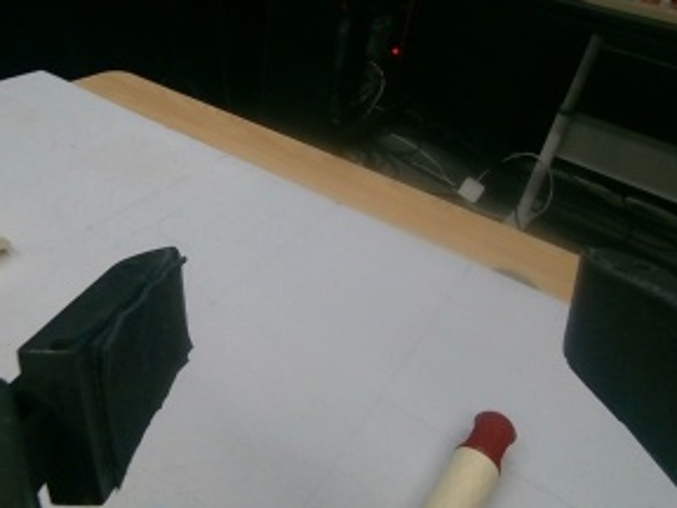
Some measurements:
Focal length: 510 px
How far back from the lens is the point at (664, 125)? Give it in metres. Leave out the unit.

1.39

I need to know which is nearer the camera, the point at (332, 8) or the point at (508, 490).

point at (508, 490)

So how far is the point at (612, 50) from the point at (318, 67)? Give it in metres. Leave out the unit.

0.80

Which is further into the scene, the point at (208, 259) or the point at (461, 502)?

point at (208, 259)

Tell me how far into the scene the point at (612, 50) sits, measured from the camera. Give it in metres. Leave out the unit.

1.36

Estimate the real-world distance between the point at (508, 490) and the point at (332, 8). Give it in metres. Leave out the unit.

1.43

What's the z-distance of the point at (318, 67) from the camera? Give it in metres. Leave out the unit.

1.52

